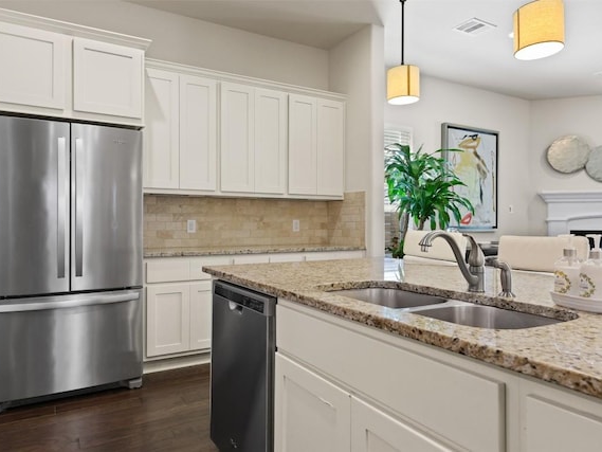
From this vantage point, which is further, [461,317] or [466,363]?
[461,317]

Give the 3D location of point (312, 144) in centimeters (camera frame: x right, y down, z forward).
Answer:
(11, -80, 433)

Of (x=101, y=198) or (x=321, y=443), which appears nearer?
(x=321, y=443)

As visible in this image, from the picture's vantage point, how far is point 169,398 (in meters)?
2.86

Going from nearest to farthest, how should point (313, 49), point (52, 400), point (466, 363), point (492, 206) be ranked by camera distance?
point (466, 363) < point (52, 400) < point (313, 49) < point (492, 206)

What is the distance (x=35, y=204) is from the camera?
8.83ft

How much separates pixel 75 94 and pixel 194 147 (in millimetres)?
1006

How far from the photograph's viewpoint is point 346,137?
4529 mm

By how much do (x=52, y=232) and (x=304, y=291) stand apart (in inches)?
78.6

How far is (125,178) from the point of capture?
2.99 m

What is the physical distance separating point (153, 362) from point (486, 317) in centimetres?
276

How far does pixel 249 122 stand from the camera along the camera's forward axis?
13.1 feet

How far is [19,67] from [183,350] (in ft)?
7.34

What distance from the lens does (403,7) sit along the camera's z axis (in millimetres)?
3849

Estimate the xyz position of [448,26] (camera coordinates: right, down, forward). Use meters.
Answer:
(1.39, -1.89, 4.21)

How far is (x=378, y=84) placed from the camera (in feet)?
13.9

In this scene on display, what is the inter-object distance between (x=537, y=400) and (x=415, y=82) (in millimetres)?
3283

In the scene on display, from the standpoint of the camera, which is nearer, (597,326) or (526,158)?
(597,326)

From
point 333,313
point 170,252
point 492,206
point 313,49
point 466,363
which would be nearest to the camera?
point 466,363

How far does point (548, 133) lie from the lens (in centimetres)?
663

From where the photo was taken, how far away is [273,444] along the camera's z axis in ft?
5.32

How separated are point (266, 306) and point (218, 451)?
100 centimetres

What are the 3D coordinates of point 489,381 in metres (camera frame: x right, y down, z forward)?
(0.35, 0.29, 0.82)
